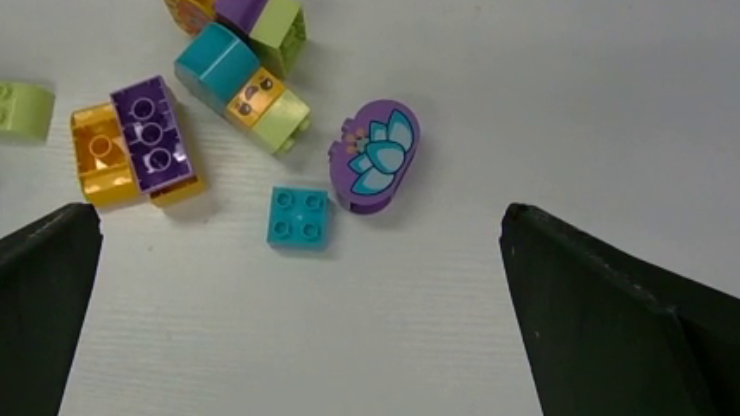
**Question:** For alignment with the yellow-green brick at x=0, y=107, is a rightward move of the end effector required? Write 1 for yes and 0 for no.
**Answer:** 0

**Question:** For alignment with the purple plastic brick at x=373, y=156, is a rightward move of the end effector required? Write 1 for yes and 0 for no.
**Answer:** 1

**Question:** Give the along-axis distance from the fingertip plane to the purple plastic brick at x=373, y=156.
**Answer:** 15.0 cm

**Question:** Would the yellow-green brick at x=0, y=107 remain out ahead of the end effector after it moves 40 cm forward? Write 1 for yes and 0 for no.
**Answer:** 0

